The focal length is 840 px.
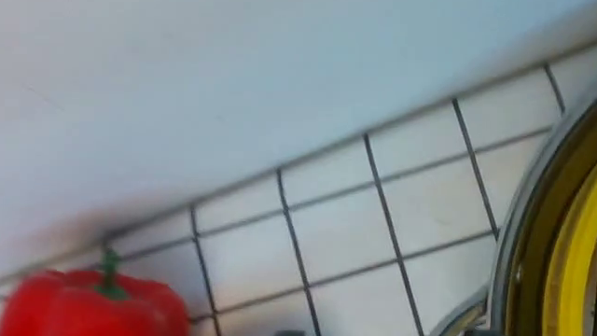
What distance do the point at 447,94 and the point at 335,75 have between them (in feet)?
0.259

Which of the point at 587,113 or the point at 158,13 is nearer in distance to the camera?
the point at 158,13

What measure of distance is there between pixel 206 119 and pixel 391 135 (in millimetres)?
105

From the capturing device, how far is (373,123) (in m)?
0.384

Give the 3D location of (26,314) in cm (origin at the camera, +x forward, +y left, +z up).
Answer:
(36.5, 11.4, -6.2)

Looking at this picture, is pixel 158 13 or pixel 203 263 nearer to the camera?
pixel 158 13

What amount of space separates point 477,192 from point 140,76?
0.565 ft

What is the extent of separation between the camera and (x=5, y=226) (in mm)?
359

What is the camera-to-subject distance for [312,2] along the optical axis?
27.3 cm

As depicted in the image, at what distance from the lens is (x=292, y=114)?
347 millimetres

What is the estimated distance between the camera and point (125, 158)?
1.099ft

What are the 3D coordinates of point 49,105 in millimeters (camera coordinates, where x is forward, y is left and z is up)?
(281, 80, 20)

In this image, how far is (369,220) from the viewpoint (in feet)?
1.284

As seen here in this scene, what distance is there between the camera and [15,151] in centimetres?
30.2

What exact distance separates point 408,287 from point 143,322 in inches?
4.62

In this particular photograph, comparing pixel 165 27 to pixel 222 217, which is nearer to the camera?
pixel 165 27

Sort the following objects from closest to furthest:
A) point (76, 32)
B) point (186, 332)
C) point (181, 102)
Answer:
point (76, 32) < point (181, 102) < point (186, 332)

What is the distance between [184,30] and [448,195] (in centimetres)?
16.8

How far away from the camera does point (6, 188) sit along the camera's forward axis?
0.326 meters

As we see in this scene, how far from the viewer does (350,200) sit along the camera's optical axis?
39.5 centimetres

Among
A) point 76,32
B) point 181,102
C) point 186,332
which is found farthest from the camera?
point 186,332

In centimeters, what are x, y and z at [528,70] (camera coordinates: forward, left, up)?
(39.1, -10.8, 4.6)

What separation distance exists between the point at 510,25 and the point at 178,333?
0.195 meters
